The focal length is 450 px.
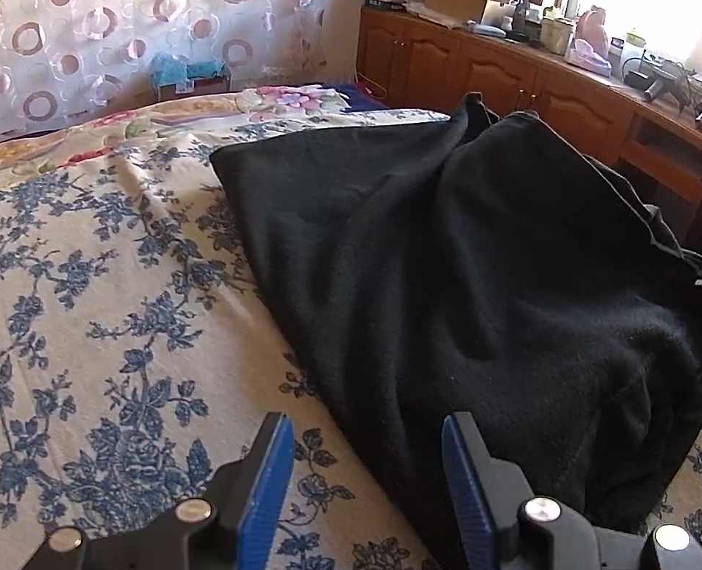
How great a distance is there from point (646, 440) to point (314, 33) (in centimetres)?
222.2

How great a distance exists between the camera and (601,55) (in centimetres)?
126.3

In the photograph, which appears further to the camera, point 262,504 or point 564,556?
point 262,504

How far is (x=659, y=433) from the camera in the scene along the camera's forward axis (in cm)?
16.6

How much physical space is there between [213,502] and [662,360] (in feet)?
0.634

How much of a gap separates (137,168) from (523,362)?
0.324 meters

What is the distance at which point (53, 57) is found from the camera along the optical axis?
1.396 metres

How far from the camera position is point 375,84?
211.3 cm

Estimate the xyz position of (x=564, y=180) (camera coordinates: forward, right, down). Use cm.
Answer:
(25.1, 13.2, -6.7)

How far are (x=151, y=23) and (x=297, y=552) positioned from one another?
2.066 m

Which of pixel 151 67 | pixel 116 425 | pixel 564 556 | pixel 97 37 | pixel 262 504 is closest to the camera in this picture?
pixel 564 556

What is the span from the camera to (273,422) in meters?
0.108

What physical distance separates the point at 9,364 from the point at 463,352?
0.228 metres

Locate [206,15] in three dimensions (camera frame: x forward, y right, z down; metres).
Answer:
(1.653, -0.651, -1.202)

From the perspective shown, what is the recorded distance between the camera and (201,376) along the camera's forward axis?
0.189 m

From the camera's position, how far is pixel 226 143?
38.3cm

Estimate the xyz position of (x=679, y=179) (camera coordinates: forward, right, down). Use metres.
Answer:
(0.972, 0.903, -0.309)

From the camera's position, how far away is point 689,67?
1.151m

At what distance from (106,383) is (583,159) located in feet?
0.964

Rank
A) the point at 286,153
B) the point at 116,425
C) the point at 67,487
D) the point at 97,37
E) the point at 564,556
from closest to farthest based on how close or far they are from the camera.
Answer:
the point at 564,556, the point at 67,487, the point at 116,425, the point at 286,153, the point at 97,37

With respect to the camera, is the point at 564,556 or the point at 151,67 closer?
the point at 564,556

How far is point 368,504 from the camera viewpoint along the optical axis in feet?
0.492

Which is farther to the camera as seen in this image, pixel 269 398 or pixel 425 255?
pixel 425 255
